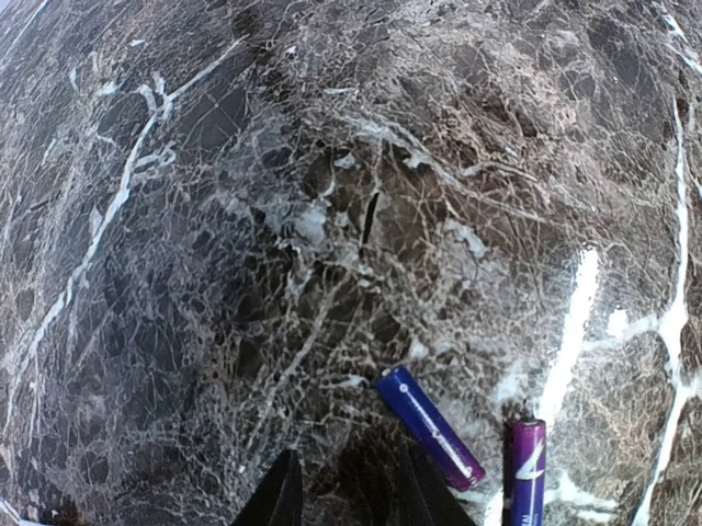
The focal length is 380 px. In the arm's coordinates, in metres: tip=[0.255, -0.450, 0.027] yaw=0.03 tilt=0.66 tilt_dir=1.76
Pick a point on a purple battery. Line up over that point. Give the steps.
Purple battery: at (398, 388)
Spot straight below the gripper: (355, 451)
Error right in the image ≈ 0.014 m
Error up in the image ≈ 0.021 m
Image right, in the arm's axes = (cos(yaw), sin(yaw)) = (cos(0.03), sin(0.03)) = (1.000, 0.030)
Image up, in the arm's axes = (-sin(yaw), cos(yaw)) = (-0.030, 1.000)
Move = error right × image right + error up × image up = 0.014 × (1.000, 0.030) + 0.021 × (-0.030, 1.000) = (0.013, 0.021) m
New position = tip + move = (0.255, -0.450) + (0.013, 0.021) = (0.268, -0.429) m
Distance to move = √(0.013² + 0.021²) = 0.025 m
Already lined up (within 0.02 m)? 0.025 ≥ 0.02, so no
